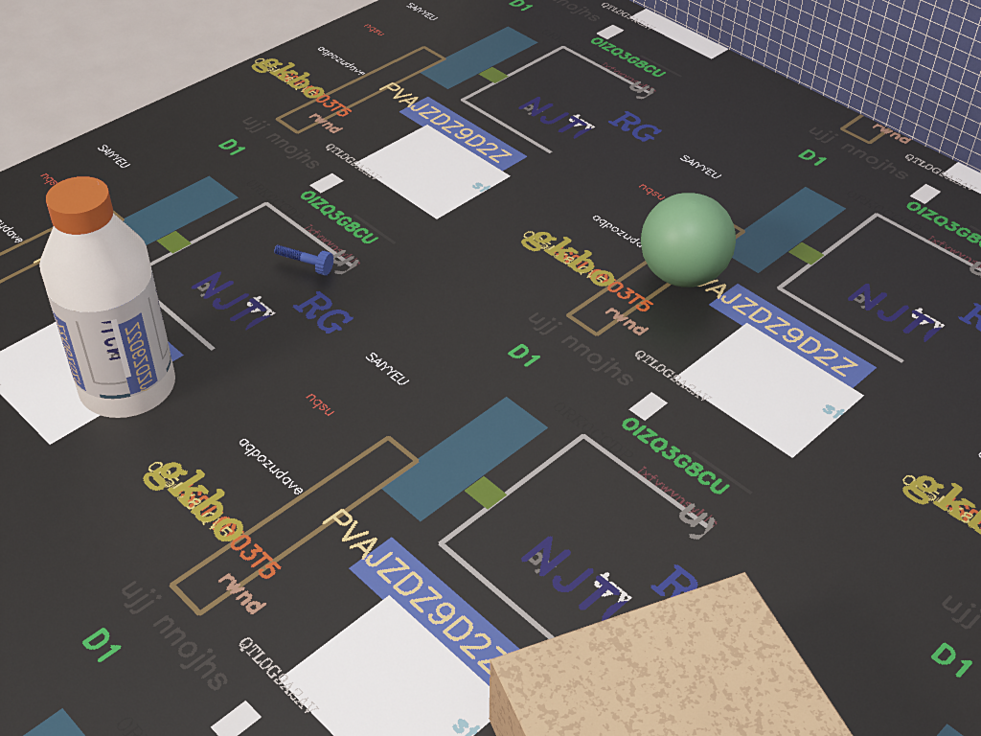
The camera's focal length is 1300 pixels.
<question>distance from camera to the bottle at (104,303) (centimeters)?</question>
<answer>65.5</answer>
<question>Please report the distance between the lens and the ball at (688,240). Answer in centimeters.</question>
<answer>75.5</answer>
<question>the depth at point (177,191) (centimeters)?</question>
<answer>85.7</answer>
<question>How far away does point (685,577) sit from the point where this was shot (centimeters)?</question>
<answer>64.2</answer>
